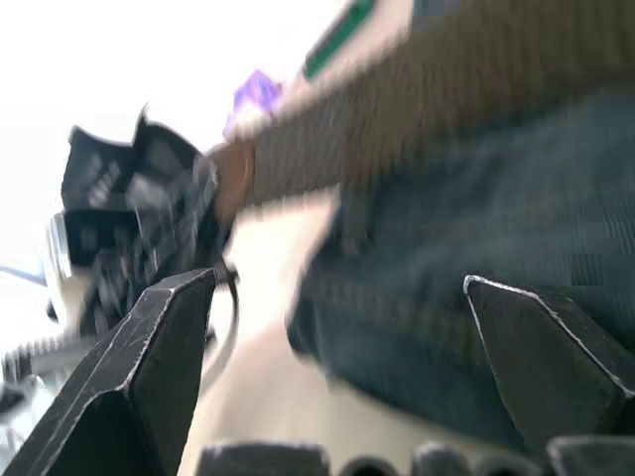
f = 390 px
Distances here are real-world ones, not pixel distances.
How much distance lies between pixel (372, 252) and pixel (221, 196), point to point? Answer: Around 0.075 m.
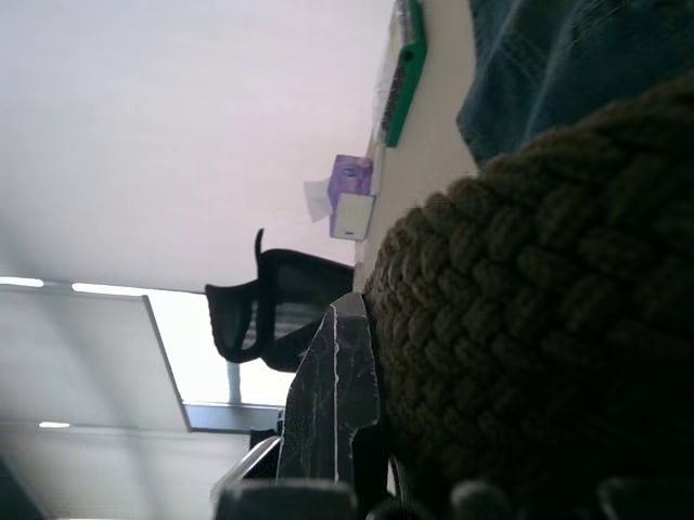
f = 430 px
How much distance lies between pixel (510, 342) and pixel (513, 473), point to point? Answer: Around 0.017 m.
